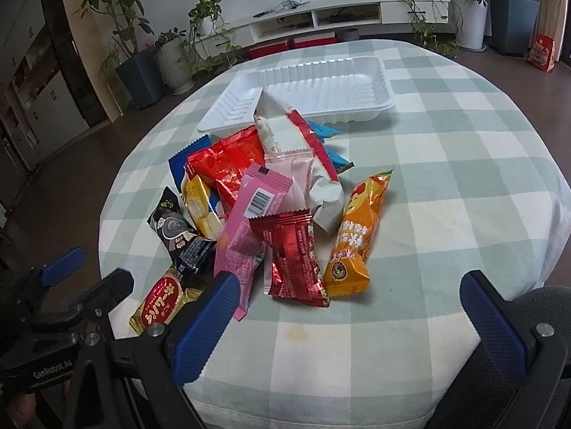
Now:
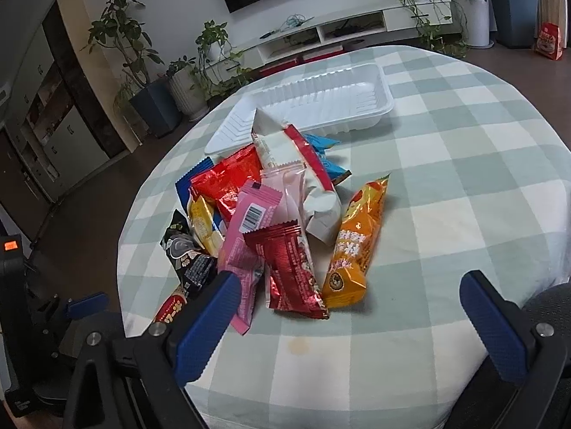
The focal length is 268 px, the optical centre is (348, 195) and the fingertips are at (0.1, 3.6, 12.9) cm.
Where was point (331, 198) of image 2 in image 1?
[336, 189]
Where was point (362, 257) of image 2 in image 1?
[363, 248]
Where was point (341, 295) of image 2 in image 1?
[343, 285]
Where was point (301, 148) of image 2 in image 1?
[306, 135]
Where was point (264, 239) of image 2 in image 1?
[273, 226]
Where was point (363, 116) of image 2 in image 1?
[364, 109]
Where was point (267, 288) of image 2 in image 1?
[267, 274]
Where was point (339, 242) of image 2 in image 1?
[343, 232]
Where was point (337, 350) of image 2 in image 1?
[337, 338]
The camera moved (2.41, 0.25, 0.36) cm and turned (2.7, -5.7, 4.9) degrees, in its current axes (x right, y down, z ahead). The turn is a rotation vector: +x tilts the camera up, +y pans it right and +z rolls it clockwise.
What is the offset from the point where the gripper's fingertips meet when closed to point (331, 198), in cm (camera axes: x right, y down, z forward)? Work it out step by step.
Same point in image 1: (336, 189)
Lens distortion: small
Without the rotation = (336, 189) rotated by (-2.7, 5.7, -4.9) degrees = (363, 202)
Disparity in x = 363 − 331 = 32 px
Pixels from centre = 363 − 348 = 15 px
Depth = (focal length × move right − pixels from centre × move ahead) ÷ disparity = (268 × 2.41 − 15 × 0.36) ÷ 32 = (645.88 − 5.4) ÷ 32 = 640.48 ÷ 32 = 20.0 cm
Right of the camera = (x − centre x) × depth ÷ focal length = (331 − 348) × 20.0 ÷ 268 = -1.3 cm
Down from the camera = (y − centre y) × depth ÷ focal length = (198 − 195) × 20.0 ÷ 268 = 0.2 cm
Offset = (right, down, depth) − fingertips = (-1.3, 0.2, 20.0) − (0.1, 3.6, 12.9) = (-1.4, -3.4, 7.1) cm
Would the fingertips close on that exact spot? no
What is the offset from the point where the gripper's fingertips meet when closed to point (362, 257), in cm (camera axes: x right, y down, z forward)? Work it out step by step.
Same point in image 1: (363, 248)
Lens distortion: small
Without the rotation = (363, 248) rotated by (-2.7, 5.7, -4.9) degrees = (395, 259)
Disparity in x = 395 − 362 = 33 px
Pixels from centre = 395 − 348 = 47 px
Depth = (focal length × move right − pixels from centre × move ahead) ÷ disparity = (268 × 2.41 − 47 × 0.36) ÷ 33 = (645.88 − 16.92) ÷ 33 = 628.96 ÷ 33 = 19.1 cm
Right of the camera = (x − centre x) × depth ÷ focal length = (362 − 348) × 19.1 ÷ 268 = 1.0 cm
Down from the camera = (y − centre y) × depth ÷ focal length = (257 − 195) × 19.1 ÷ 268 = 4.4 cm
Offset = (right, down, depth) − fingertips = (1.0, 4.4, 19.1) − (0.1, 3.6, 12.9) = (0.9, 0.8, 6.2) cm
Would the fingertips close on that exact spot? no
